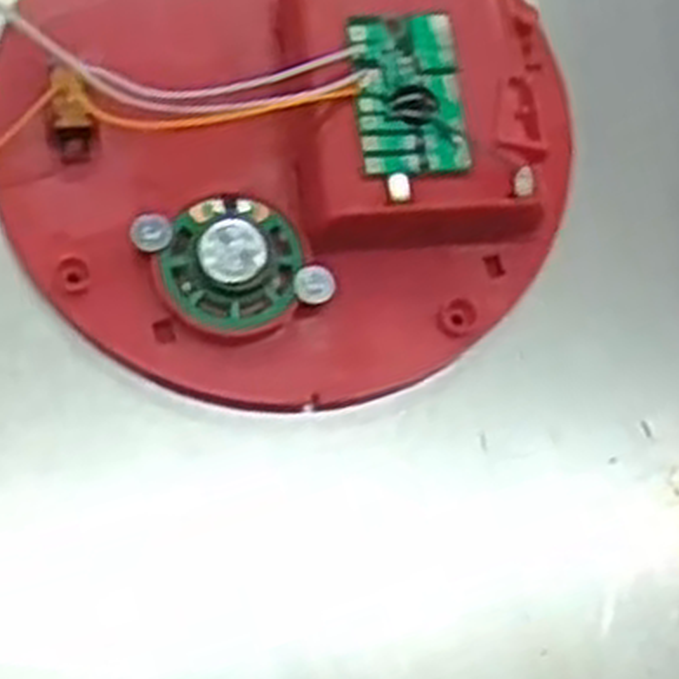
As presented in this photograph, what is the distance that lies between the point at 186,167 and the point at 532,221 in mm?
71

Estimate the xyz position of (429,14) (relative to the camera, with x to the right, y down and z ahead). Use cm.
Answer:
(1.8, -6.6, 26.1)

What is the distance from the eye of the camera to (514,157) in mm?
254

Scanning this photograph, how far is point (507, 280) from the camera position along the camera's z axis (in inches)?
10.38

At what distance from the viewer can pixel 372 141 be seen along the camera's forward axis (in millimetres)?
250

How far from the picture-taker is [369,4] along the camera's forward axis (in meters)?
0.26

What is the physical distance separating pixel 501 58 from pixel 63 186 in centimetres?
9.4

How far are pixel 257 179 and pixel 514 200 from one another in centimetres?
5.3

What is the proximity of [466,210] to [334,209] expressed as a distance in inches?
1.01

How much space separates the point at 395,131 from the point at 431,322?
0.127 ft

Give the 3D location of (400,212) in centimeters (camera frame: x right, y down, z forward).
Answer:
(1.1, -2.4, 24.8)

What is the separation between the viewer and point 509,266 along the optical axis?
26.6cm

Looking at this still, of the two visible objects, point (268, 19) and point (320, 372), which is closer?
point (320, 372)

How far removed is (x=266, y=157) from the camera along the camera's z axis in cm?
26.6

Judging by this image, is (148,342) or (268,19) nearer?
(148,342)

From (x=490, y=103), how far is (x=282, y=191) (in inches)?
1.78

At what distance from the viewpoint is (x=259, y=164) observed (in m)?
0.27

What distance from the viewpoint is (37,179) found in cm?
25.5

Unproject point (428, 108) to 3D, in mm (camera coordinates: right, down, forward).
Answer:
(17, -46, 254)

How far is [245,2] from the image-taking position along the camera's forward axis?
278mm
